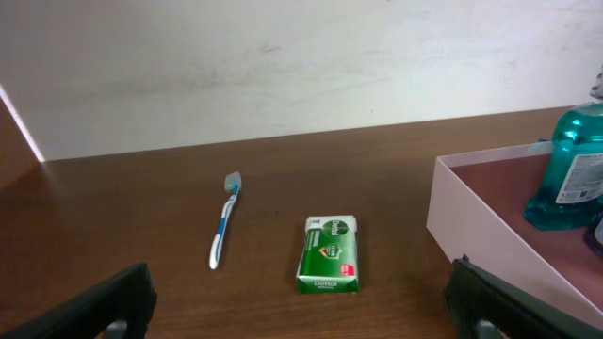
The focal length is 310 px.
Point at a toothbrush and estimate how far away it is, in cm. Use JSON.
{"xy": [233, 184], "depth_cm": 46.2}
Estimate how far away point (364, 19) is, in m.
0.525
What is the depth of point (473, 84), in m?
0.584
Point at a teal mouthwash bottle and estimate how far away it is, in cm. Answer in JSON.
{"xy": [566, 203], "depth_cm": 30.0}
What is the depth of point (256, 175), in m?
0.498
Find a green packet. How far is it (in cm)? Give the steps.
Location: (327, 271)
Opposite edges: (303, 255), (356, 253)
Span in pixels = √((356 - 303)² + (255 - 253)²) = 53 px
True span ≈ 5.2 cm
Distance = focal length · true span / span in pixels = 310 · 5.2 / 53 = 30.4 cm
